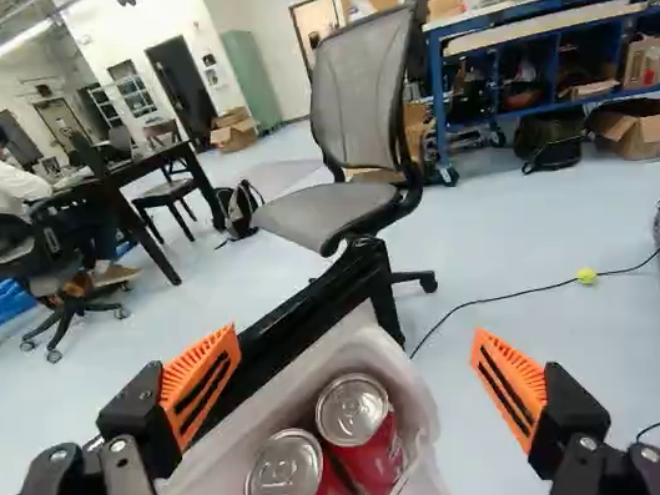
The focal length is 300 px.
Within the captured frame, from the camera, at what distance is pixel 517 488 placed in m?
0.642

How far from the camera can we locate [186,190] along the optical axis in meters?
2.640

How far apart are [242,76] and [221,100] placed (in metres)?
0.656

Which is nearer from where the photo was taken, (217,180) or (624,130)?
(624,130)

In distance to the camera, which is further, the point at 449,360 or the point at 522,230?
the point at 522,230

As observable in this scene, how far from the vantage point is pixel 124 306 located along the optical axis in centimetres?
205.6

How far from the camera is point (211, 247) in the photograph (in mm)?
2491

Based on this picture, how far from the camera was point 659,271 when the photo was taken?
103.6 cm

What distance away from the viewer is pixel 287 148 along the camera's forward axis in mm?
5162

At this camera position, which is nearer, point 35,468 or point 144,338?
point 35,468

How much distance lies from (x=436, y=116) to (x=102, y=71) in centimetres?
737.6

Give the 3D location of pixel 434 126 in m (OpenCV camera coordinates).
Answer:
(0.792, -0.900, 2.243)

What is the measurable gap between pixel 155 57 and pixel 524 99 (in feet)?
22.945

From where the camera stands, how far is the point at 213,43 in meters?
6.163

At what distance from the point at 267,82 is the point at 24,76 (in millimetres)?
4699

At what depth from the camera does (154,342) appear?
161.6cm

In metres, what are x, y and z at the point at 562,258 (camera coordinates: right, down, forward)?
(1.055, 0.051, 1.258)

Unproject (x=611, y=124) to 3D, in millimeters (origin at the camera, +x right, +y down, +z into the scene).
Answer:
(1902, -838, 1885)

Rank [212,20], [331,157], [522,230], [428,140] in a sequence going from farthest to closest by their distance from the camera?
[212,20] → [428,140] → [522,230] → [331,157]

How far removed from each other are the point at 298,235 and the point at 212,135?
20.478ft

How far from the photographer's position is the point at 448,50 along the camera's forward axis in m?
1.902

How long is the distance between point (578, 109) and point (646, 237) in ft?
4.010

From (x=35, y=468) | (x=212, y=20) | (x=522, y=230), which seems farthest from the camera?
(x=212, y=20)
